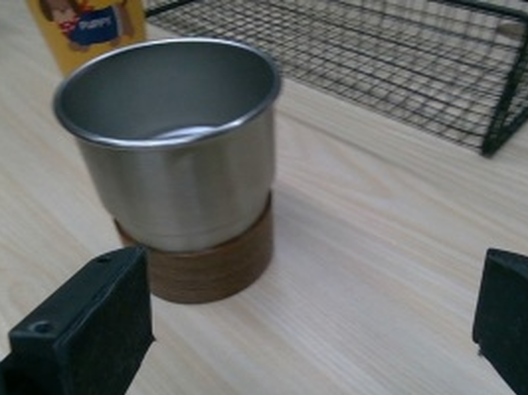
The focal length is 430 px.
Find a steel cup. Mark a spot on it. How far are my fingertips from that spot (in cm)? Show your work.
Where the fingertips would meet: at (304, 262), depth ≈ 11.2 cm
Steel cup: at (178, 149), depth ≈ 12.5 cm
Forward = object depth - fingertip depth = 12.5 - 11.2 = 1.3 cm
Right of the fingertips ≈ -3.6 cm
Down from the fingertips ≈ -3.2 cm
Straight-line distance = sqrt(forward^2 + right^2 + down^2) = sqrt(1.3^2 + (-3.6)^2 + (-3.2)^2) = 5.0 cm
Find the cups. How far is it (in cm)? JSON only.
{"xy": [178, 176], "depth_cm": 13.3}
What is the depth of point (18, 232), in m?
0.221
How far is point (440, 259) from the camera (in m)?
0.197
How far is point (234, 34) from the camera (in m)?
0.397
